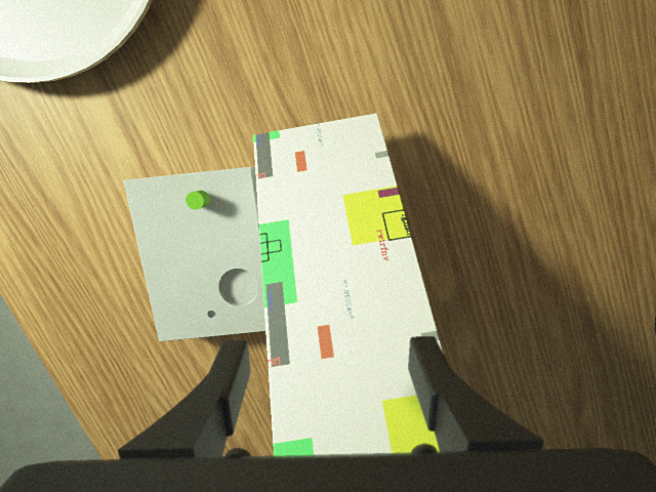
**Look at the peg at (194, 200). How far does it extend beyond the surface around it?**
1.2 centimetres.

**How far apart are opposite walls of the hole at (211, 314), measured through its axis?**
0.6 centimetres.

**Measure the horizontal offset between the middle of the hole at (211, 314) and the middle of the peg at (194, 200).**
8.0 centimetres.

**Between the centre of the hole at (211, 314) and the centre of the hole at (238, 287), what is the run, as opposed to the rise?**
2.8 centimetres.

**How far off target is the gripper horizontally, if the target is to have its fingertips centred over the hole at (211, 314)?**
8.9 centimetres.

